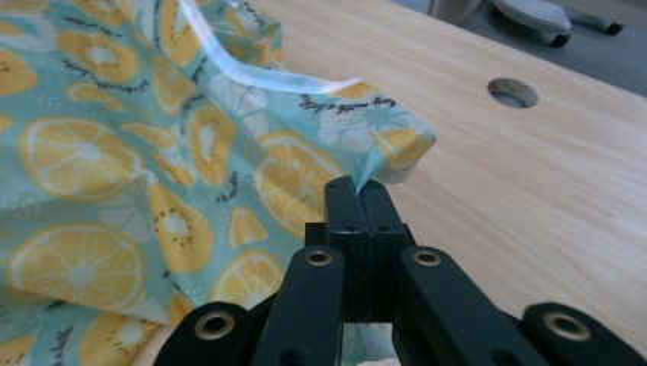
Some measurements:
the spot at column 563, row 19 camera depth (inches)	57.4
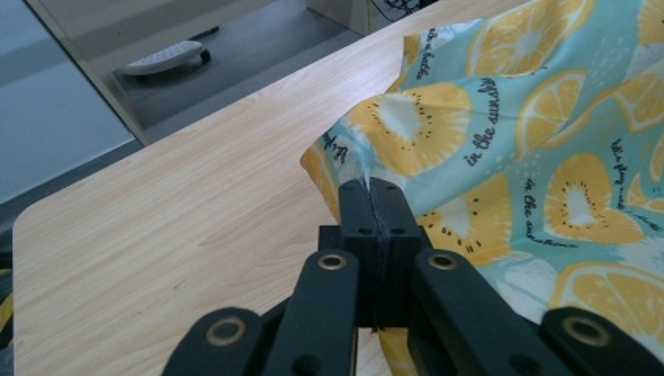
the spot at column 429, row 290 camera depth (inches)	2.5
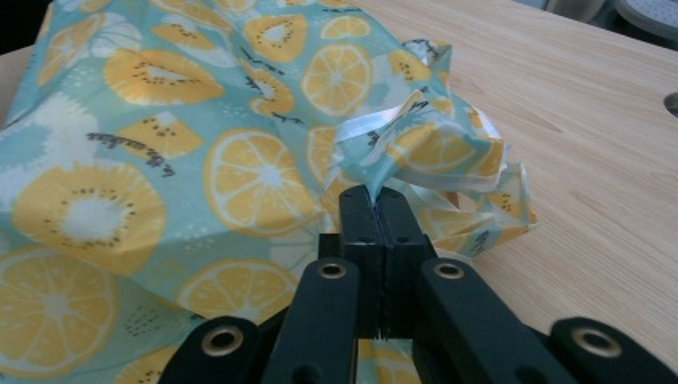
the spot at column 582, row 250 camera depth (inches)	8.1
